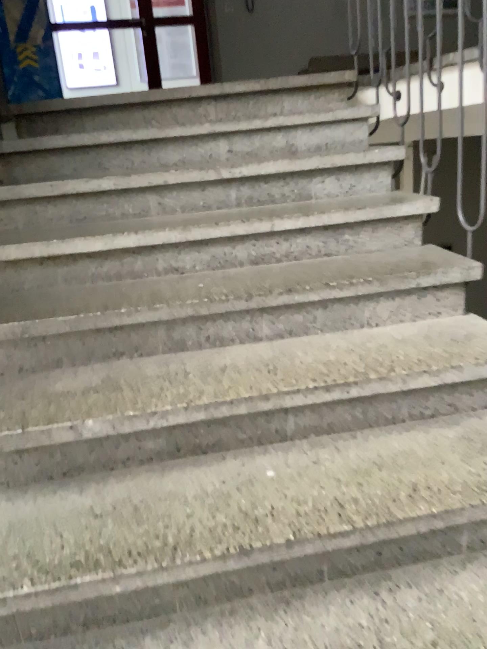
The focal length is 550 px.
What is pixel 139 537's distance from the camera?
1.07 meters

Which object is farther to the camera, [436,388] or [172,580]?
[436,388]

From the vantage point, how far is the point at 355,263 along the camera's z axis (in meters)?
1.70

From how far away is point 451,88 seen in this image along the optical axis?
1.65 m

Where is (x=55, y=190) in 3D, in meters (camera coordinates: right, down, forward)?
(-0.68, -0.46, 1.99)

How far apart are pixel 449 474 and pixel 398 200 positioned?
1058mm

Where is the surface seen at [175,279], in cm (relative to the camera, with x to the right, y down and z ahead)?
(-21, -12, 174)

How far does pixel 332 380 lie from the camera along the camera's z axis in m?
1.32

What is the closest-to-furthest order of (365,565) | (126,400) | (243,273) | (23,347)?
(365,565) → (126,400) → (23,347) → (243,273)

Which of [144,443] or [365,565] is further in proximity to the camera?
[144,443]

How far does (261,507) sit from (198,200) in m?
1.22

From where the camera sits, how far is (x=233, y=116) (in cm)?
229

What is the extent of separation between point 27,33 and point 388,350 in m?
3.28

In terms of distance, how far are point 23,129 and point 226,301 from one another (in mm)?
1416

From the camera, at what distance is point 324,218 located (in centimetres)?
179

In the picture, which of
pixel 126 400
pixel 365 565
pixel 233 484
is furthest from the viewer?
pixel 126 400

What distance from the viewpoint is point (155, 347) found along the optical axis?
61.4 inches

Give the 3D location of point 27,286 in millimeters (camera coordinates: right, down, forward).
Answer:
(-686, -99, 1746)

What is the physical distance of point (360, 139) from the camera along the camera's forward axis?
2268mm

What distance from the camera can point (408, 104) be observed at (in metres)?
1.91

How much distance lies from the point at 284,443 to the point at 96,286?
793 millimetres

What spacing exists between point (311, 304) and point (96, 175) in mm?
1110
